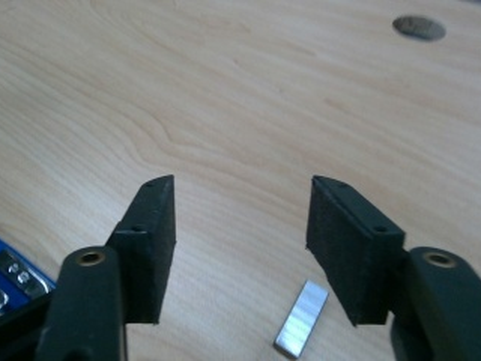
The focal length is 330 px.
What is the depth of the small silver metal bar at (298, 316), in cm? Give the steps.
True size: about 1.3 cm
Edge pixels: (289, 312), (314, 325)
Size in the image = sqrt((314 - 289)^2 + (325 - 312)^2) = 28 px
Depth = focal length * true size / size in the image = 330 * 1.3 / 28 = 15.3 cm
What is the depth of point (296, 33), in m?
0.32
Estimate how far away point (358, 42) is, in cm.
30.7
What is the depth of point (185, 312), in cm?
16.6
